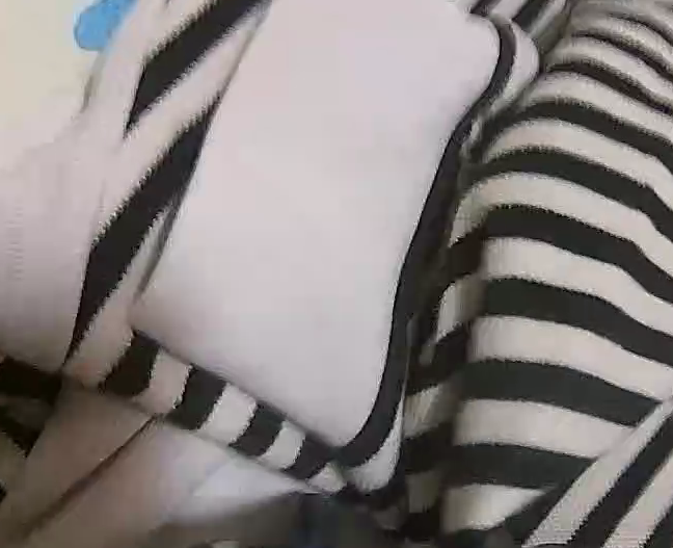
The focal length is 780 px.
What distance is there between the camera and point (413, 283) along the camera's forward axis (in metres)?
0.16

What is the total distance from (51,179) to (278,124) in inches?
1.75

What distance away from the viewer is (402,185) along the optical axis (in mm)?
158

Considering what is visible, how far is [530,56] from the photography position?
17.6cm

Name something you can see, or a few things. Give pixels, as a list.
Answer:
- black-and-white striped garment [610,212]

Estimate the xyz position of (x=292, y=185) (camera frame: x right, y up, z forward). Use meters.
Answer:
(-0.009, 0.017, 0.147)

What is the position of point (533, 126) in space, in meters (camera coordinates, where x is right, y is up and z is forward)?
(0.044, 0.034, 0.169)

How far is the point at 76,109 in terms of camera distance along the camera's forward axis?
152 millimetres

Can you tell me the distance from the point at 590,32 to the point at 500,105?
0.05 m

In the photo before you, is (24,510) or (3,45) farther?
(3,45)

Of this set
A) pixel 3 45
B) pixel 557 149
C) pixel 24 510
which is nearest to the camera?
pixel 24 510

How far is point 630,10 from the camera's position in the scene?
0.665 feet

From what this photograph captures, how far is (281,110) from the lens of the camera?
14.8cm

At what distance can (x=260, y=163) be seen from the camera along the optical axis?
0.14 meters

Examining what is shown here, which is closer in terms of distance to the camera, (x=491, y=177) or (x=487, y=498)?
(x=487, y=498)

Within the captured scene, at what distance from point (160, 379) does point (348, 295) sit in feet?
0.13

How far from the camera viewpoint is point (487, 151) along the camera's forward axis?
0.17m
